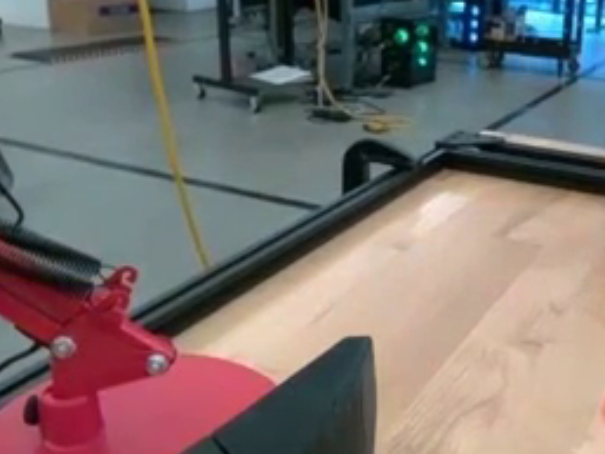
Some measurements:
How far away from the viewer does the point at column 121, row 55 sit in m? Digits only. 5.91
The point at column 90, row 29 is how far from the camera in m? Digits only. 6.08
In this image, which is closer: the point at column 335, row 252 or the point at column 436, row 52? point at column 335, row 252
